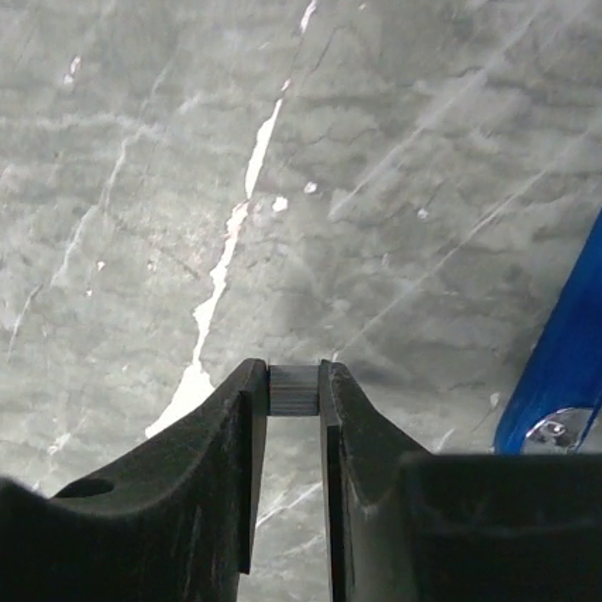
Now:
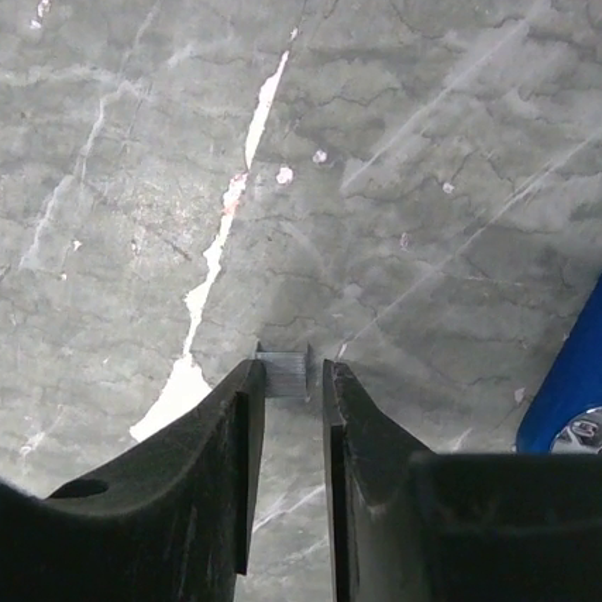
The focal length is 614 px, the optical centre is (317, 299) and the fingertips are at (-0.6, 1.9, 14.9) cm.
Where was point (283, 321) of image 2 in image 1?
[281, 332]
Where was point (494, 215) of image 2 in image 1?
[464, 237]
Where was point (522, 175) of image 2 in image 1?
[487, 202]
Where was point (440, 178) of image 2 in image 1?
[415, 205]
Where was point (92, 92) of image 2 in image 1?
[115, 134]
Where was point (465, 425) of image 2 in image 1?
[446, 427]
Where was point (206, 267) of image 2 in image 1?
[212, 284]
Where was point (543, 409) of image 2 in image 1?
[516, 412]
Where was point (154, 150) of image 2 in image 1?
[167, 183]
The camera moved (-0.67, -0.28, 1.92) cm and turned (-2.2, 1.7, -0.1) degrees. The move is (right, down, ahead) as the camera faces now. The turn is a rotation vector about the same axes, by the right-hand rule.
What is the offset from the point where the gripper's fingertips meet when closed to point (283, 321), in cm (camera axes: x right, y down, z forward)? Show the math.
Match in image 1: (281, 332)
Lens distortion: small
Without the rotation = (281, 332) rotated by (2.2, -1.7, 0.1) degrees = (263, 308)
Disparity in x = 263 - 283 = -20 px
Pixels from centre = 263 - 317 = -54 px
Depth = (focal length * move right - pixels from centre * move ahead) / disparity = (614 * (-0.67) - (-54) * 1.92) / (-20) = (-411.38 - (-103.68)) / (-20) = -307.7 / (-20) = 15.4 cm
Right of the camera = (x - centre x) * depth / focal length = (283 - 317) * 15.4 / 614 = -0.9 cm
Down from the camera = (y - centre y) * depth / focal length = (321 - 299) * 15.4 / 614 = 0.6 cm
Offset = (right, down, depth) - fingertips = (-0.9, 0.6, 15.4) - (-0.6, 1.9, 14.9) = (-0.3, -1.3, 0.5) cm
Between the fingers? maybe
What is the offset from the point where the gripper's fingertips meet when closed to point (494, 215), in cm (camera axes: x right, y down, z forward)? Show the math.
Match in image 1: (464, 237)
Lens distortion: small
Without the rotation = (464, 237) rotated by (2.2, -1.7, 0.1) degrees = (446, 214)
Disparity in x = 446 - 494 = -48 px
Pixels from centre = 446 - 317 = 129 px
Depth = (focal length * move right - pixels from centre * move ahead) / disparity = (614 * (-0.67) - 129 * 1.92) / (-48) = (-411.38 - 247.68) / (-48) = -659.06 / (-48) = 13.7 cm
Right of the camera = (x - centre x) * depth / focal length = (494 - 317) * 13.7 / 614 = 3.9 cm
Down from the camera = (y - centre y) * depth / focal length = (215 - 299) * 13.7 / 614 = -1.9 cm
Offset = (right, down, depth) - fingertips = (3.9, -1.9, 13.7) - (-0.6, 1.9, 14.9) = (4.5, -3.8, -1.2) cm
Between the fingers? no
